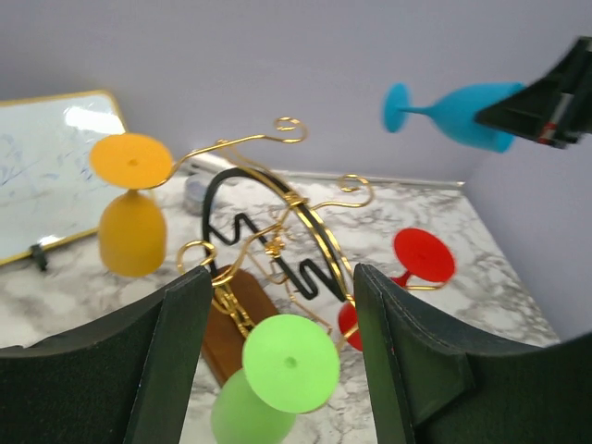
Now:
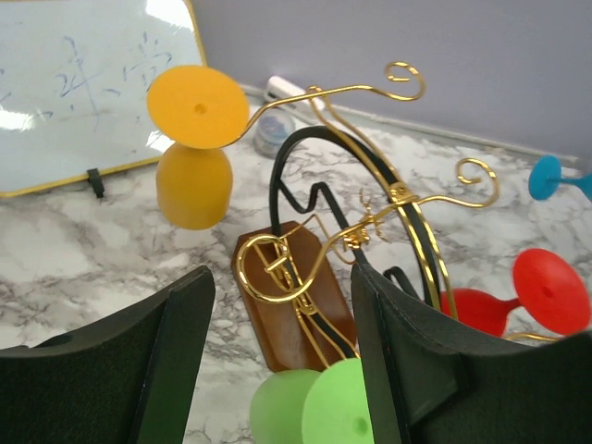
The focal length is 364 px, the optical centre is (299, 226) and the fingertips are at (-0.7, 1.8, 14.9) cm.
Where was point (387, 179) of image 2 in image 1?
[283, 191]
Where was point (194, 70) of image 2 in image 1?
[125, 137]
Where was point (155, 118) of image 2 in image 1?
[97, 171]
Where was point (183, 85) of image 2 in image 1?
[118, 148]
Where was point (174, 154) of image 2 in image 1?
[113, 208]
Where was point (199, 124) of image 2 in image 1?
[133, 172]
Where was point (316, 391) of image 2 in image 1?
[252, 343]
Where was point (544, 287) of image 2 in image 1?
[418, 253]
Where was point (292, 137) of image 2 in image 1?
[212, 183]
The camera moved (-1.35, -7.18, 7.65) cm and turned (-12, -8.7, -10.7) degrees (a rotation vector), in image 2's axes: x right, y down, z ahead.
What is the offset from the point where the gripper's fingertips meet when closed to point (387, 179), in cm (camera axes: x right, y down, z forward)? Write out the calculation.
Same point in image 1: (283, 191)
Lens distortion: small
With the camera's turn undone = (283, 191) rotated by (12, 8.7, 10.7) degrees = (353, 114)
Parallax in y = 114 − 179 = -65 px
Pixels from centre = 114 − 226 = -112 px
Depth = (focal length × move down − pixels from centre × move ahead) ÷ parallax = (364 × (-7.18) − (-112) × 7.65) ÷ (-65) = (-2613.52 − (-856.8)) ÷ (-65) = -1756.72 ÷ (-65) = 27.0 cm
Right of the camera = (x − centre x) × depth ÷ focal length = (387 − 299) × 27.0 ÷ 364 = 6.5 cm
Down from the camera = (y − centre y) × depth ÷ focal length = (179 − 226) × 27.0 ÷ 364 = -3.5 cm
Offset = (right, down, depth) − fingertips = (6.5, -3.5, 27.0) − (-0.7, 1.8, 14.9) = (7.2, -5.3, 12.1) cm
Would the fingertips close on that exact spot? no
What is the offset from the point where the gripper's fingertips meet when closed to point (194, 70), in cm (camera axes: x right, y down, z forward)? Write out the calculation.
Same point in image 1: (125, 137)
Lens distortion: small
With the camera's turn undone = (125, 137) rotated by (12, 8.7, 10.7) degrees = (204, 31)
Parallax in y = 31 − 70 = -39 px
Pixels from centre = 31 − 226 = -195 px
Depth = (focal length × move down − pixels from centre × move ahead) ÷ parallax = (364 × (-7.18) − (-195) × 7.65) ÷ (-39) = (-2613.52 − (-1491.75)) ÷ (-39) = -1121.77 ÷ (-39) = 28.8 cm
Right of the camera = (x − centre x) × depth ÷ focal length = (194 − 299) × 28.8 ÷ 364 = -8.3 cm
Down from the camera = (y − centre y) × depth ÷ focal length = (70 − 226) × 28.8 ÷ 364 = -12.3 cm
Offset = (right, down, depth) − fingertips = (-8.3, -12.3, 28.8) − (-0.7, 1.8, 14.9) = (-7.6, -14.1, 13.9) cm
Would the fingertips close on that exact spot? no
